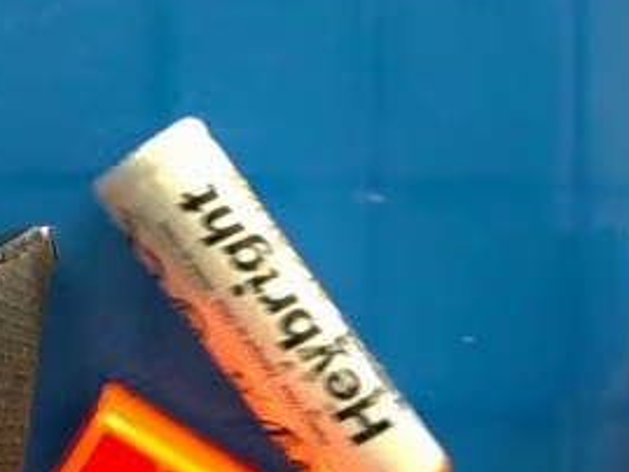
how much behind the spot at pixel column 199, row 211 is the spot at pixel column 604, row 73
In centimetres, please. A rough figure will do. Return JSON.

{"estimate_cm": 3}

So how far away from us is the spot at pixel column 314, row 407 in this picture, in centimetres? A rough figure will do. Return JSON.

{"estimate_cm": 11}

Guess how far the spot at pixel column 125, row 211 is from the lens. In centimetres, please. A rough figure will do. Return JSON.

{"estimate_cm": 11}

